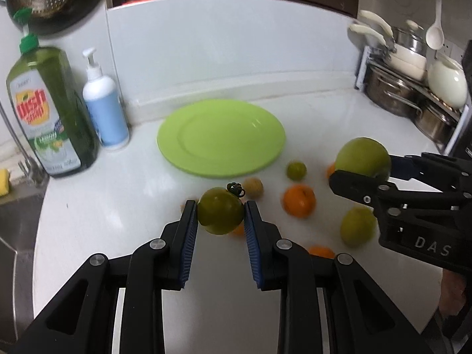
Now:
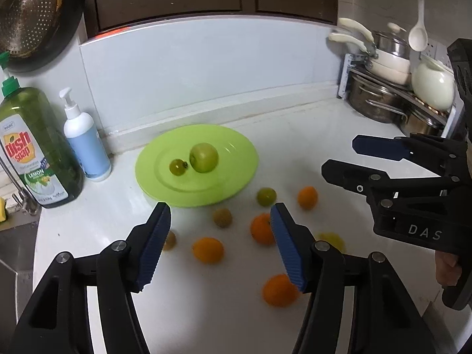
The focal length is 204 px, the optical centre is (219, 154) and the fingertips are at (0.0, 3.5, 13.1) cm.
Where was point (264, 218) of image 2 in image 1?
[298, 188]
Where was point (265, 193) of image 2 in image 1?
[296, 166]
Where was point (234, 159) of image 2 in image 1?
[260, 133]
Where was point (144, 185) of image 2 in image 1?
[167, 153]
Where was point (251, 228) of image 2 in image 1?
[282, 200]
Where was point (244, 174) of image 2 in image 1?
[271, 148]
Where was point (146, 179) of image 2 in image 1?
[168, 148]
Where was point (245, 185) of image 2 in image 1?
[272, 158]
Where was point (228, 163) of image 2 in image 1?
[255, 137]
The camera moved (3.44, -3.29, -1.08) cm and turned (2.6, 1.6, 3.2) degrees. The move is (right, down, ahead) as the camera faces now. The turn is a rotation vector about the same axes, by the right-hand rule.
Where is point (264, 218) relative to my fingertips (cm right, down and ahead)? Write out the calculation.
In image 1: (298, 188)
Lens distortion: too large to triangulate
Depth by eye ≈ 24.2 cm
Right of the camera ≈ 5.5 cm
Down from the camera ≈ 8.0 cm
Offset = (right, down, depth) - fingertips = (5.5, 8.0, 24.2) - (0.0, 3.5, 13.1) = (5.5, 4.5, 11.1) cm
Would the fingertips close on that exact spot? no
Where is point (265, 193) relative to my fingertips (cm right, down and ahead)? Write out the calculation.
In image 1: (296, 166)
Lens distortion: too large to triangulate
Depth by eye ≈ 28.8 cm
Right of the camera ≈ 6.7 cm
Down from the camera ≈ 5.7 cm
Offset = (right, down, depth) - fingertips = (6.7, 5.7, 28.8) - (0.0, 3.5, 13.1) = (6.7, 2.2, 15.7) cm
Would the fingertips close on that exact spot? no
